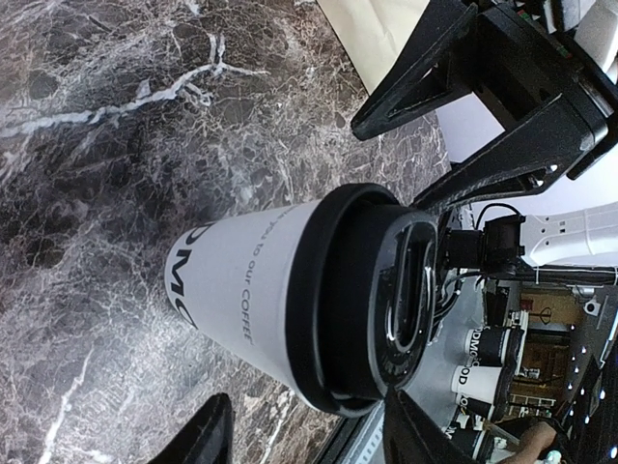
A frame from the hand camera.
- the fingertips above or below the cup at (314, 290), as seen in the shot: Below
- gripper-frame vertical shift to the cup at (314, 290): Up 3.6cm
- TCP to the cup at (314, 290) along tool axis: 1.3cm
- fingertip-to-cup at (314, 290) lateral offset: Right 0.1cm
